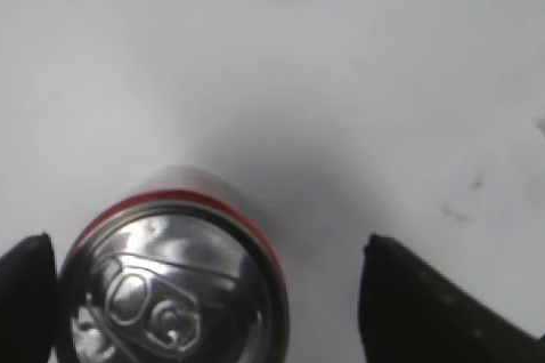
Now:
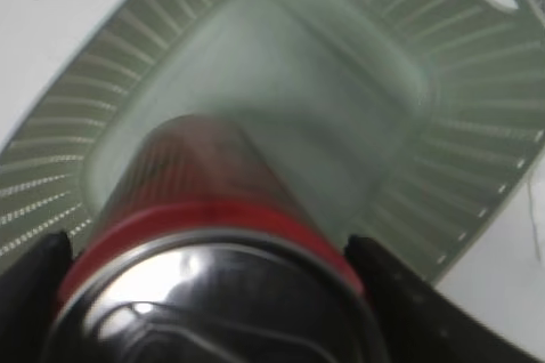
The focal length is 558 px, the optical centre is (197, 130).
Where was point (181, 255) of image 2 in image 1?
moved
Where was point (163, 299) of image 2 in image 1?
moved
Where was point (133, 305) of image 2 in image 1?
moved
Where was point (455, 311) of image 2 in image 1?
on the gripper
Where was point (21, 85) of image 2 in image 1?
out of view
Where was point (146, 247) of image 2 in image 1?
moved
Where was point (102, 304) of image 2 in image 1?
moved
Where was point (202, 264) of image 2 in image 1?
moved
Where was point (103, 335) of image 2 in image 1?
moved
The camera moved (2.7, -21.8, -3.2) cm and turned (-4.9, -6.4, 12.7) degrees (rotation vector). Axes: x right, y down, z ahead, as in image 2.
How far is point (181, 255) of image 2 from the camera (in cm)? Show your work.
Same point in image 1: it moved, so can't triangulate
Estimated depth: about 8.6 cm
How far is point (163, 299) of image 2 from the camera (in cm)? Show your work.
Same point in image 1: it moved, so can't triangulate
Estimated depth: about 8.6 cm
